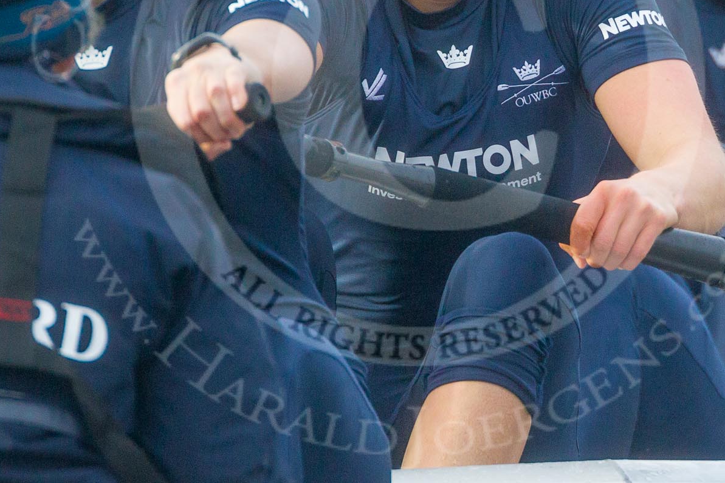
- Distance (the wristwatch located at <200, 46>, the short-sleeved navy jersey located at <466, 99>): 0.41 m
